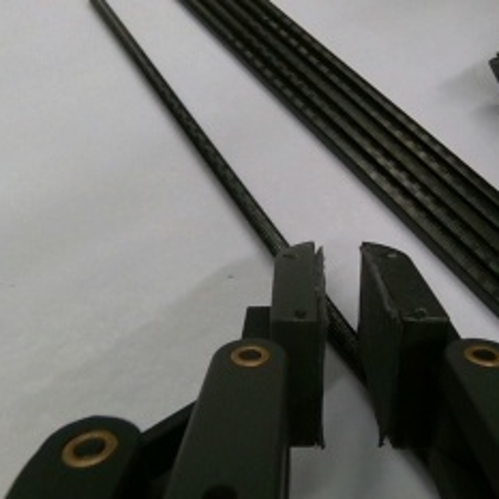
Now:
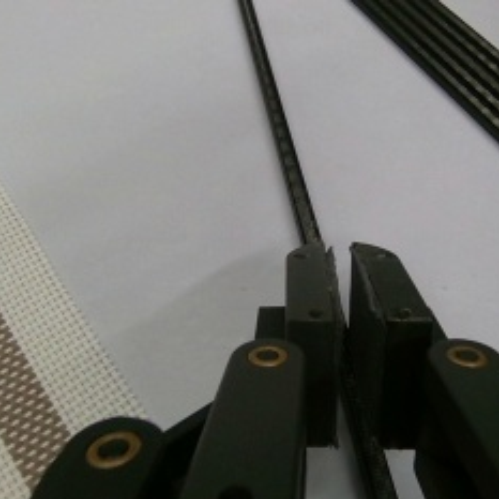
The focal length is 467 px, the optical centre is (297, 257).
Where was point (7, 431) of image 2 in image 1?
out of view
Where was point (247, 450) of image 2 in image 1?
on the gripper
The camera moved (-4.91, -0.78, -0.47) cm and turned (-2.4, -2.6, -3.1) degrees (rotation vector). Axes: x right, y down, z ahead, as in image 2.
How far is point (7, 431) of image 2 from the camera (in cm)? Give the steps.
Match in image 1: out of view, so can't triangulate
Depth by eye: about 9.8 cm
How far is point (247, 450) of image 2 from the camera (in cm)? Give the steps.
Match in image 1: it moves with the camera, so can't triangulate
Depth by eye: about 5.3 cm
